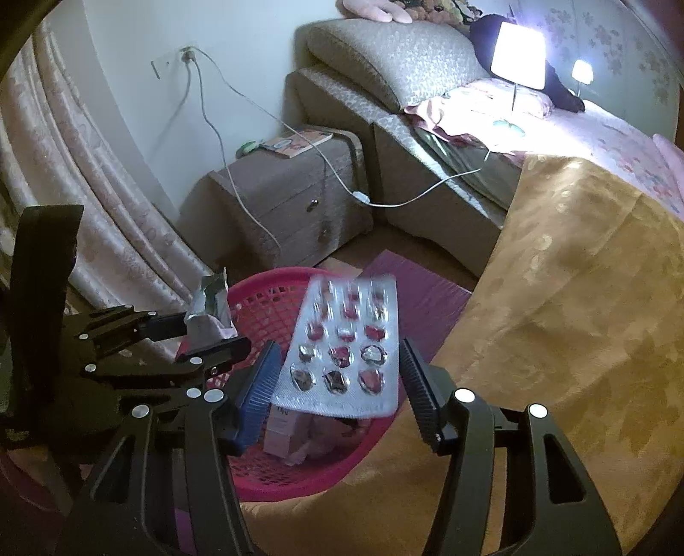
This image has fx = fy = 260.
- depth at the spot at (193, 262) (cm): 69.0
- the spot at (178, 137) depth from viewpoint (cm): 70.6
- est. distance the spot at (311, 382) to the spot at (154, 138) (cm): 99.2
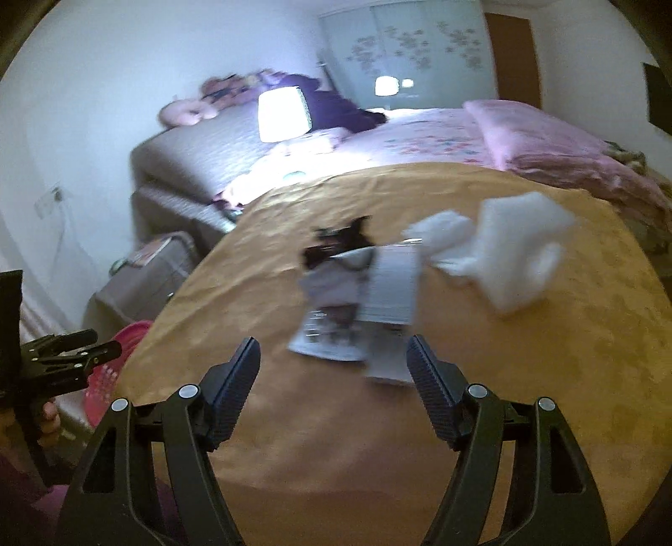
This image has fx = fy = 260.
- depth at the spot at (311, 295) (cm): 18.6
- the spot at (238, 294) depth from viewpoint (cm): 24.4
- est. distance the spot at (256, 200) to the spot at (242, 132) (cm): 100.7
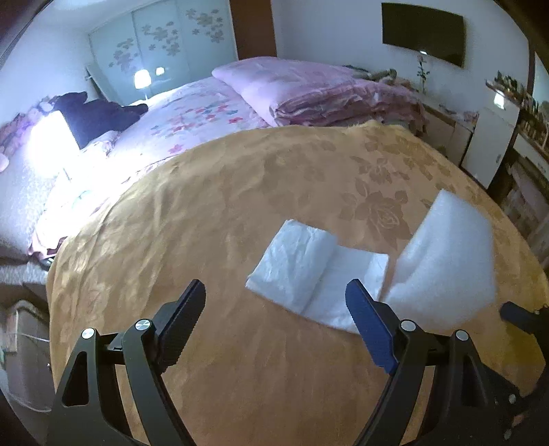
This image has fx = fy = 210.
- depth at the spot at (101, 194) (cm): 52.8
- the spot at (209, 75) depth from viewpoint (cm): 255.0
- est. distance the spot at (101, 194) to the spot at (394, 71) (cm): 126.5
